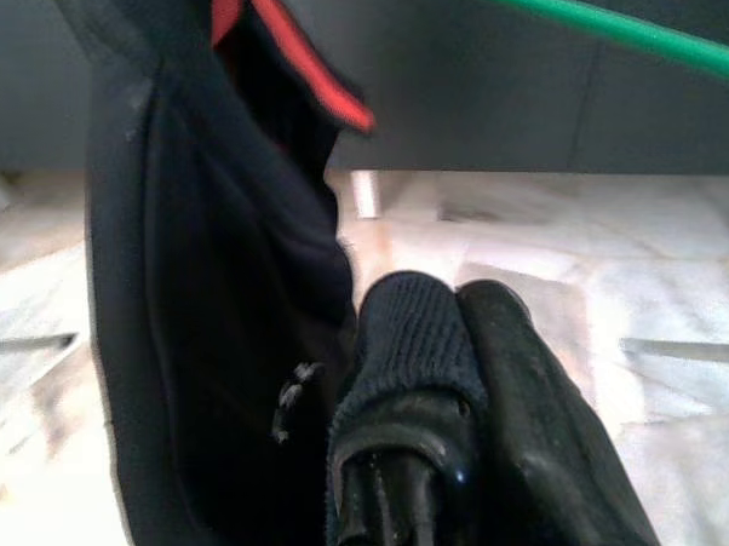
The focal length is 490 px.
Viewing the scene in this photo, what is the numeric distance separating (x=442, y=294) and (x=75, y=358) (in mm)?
1043

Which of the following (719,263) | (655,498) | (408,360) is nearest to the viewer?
(408,360)

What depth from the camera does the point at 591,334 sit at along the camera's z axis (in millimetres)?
805

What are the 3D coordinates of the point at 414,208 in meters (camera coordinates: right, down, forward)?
(0.106, -0.136, 1.029)

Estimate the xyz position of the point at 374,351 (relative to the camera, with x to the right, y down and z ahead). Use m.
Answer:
(0.001, 0.010, 0.064)

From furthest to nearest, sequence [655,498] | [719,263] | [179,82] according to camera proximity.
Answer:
[719,263], [655,498], [179,82]

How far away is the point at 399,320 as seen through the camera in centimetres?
6.7

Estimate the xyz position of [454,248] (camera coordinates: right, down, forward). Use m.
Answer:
(0.176, -0.047, 0.948)

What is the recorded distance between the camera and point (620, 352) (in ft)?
2.557

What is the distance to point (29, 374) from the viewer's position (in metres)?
0.932

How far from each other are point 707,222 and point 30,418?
1282 millimetres

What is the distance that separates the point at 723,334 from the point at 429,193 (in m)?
0.587

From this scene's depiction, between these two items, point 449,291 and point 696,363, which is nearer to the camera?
point 449,291

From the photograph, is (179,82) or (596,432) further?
(179,82)

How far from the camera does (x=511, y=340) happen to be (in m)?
0.066

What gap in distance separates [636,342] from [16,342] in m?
1.053

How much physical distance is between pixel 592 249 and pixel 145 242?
3.038 ft

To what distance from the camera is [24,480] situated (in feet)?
2.630

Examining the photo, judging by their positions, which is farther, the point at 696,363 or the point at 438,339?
the point at 696,363

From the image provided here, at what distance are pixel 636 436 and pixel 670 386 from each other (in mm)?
104

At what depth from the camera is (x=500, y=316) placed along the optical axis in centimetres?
7.0

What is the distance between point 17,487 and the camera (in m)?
0.796

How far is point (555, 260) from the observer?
2.947ft
